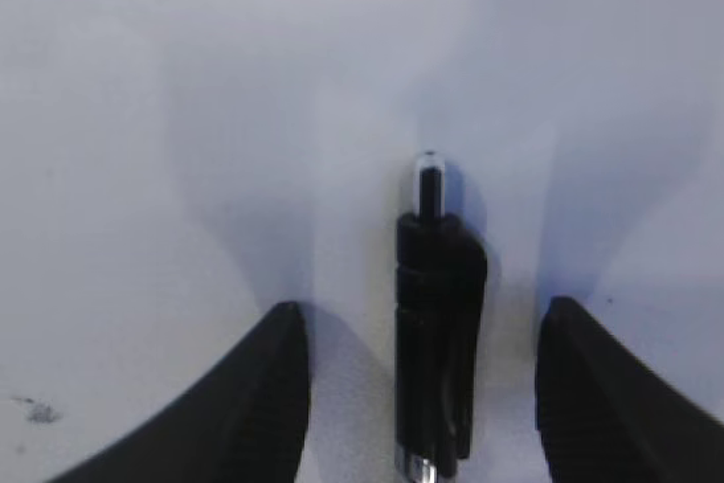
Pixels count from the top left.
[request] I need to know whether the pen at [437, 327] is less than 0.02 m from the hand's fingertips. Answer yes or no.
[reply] yes
